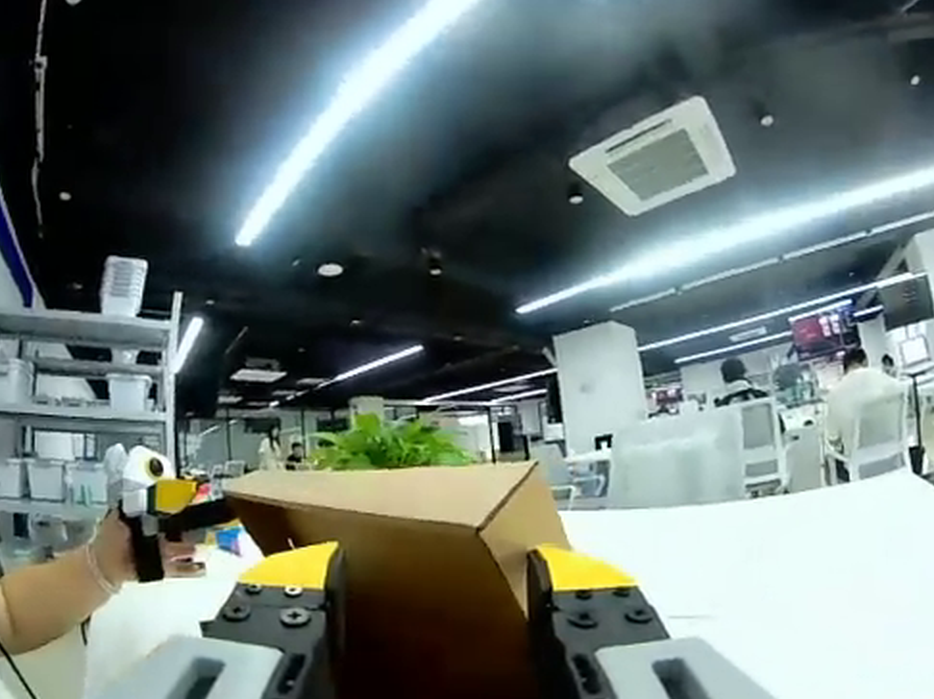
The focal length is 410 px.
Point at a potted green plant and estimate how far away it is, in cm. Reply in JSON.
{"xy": [373, 446], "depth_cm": 85.5}
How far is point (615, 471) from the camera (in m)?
1.16
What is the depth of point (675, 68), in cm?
139.8
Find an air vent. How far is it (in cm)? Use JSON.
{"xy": [667, 158], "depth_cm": 188.1}
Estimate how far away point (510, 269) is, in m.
3.74
